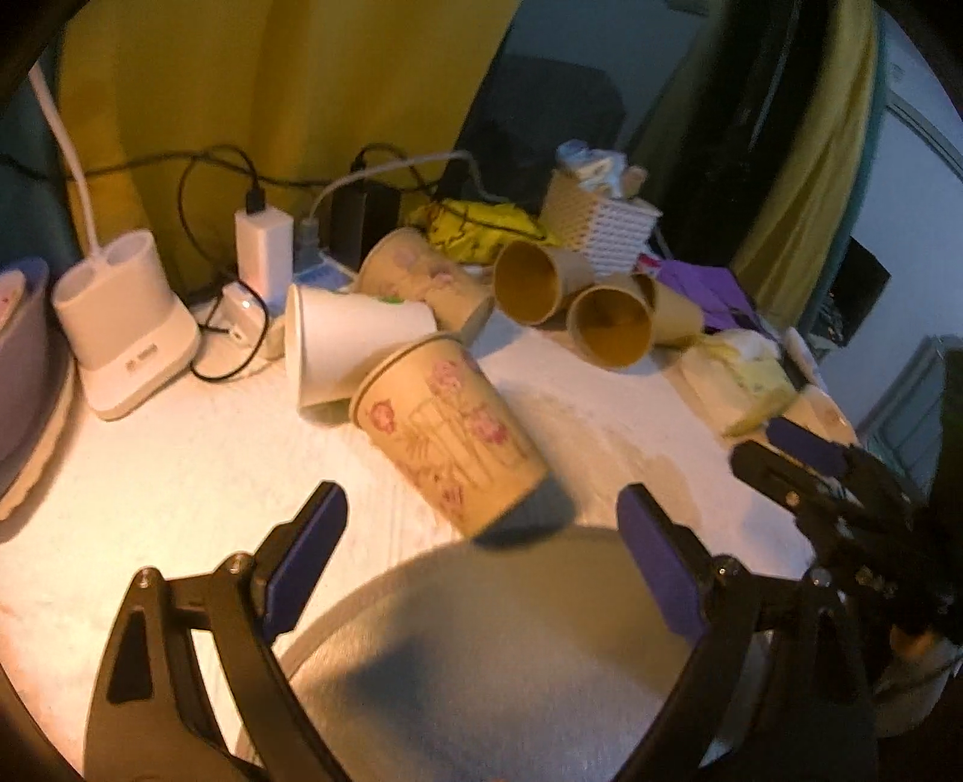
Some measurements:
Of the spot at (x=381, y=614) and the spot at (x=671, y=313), the spot at (x=671, y=313) is higher.
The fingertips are 6 cm off the table.
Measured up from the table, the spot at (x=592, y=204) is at 11 cm.
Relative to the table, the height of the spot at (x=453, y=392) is 6 cm.
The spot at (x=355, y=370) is 4 cm above the table.
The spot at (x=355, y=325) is 6 cm above the table.
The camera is 18 cm above the table.
